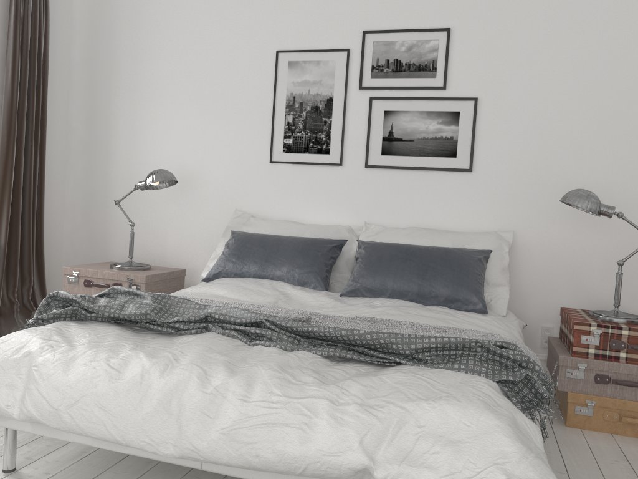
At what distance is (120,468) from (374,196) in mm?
2381

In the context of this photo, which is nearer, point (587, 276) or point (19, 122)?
point (587, 276)

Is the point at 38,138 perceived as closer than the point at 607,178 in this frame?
No

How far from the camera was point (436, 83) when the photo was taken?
12.1 feet

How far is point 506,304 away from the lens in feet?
10.5

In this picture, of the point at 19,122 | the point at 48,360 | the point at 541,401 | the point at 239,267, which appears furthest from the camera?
the point at 19,122

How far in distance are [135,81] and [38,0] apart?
0.84 metres

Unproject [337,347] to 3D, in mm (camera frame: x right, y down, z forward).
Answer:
(67, 391, 2000)

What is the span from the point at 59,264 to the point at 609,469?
412 centimetres

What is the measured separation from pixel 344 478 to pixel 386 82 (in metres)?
2.89

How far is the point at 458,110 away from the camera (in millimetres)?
3659

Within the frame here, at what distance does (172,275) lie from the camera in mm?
3858

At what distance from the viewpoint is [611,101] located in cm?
341

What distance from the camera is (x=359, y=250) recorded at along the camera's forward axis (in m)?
3.44

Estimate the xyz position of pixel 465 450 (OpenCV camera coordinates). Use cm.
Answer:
(39, 55, 145)

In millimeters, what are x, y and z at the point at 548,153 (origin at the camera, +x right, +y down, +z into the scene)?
(1462, -550, 3519)

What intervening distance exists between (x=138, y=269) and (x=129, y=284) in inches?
7.4

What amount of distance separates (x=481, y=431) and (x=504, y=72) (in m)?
2.74

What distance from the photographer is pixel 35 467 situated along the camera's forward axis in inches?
82.3

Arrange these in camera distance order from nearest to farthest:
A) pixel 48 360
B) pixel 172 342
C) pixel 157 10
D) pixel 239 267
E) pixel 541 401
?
pixel 541 401 < pixel 48 360 < pixel 172 342 < pixel 239 267 < pixel 157 10

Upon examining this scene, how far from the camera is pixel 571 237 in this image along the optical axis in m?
3.50

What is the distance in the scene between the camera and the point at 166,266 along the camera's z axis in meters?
4.32

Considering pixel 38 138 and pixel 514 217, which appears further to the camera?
pixel 38 138
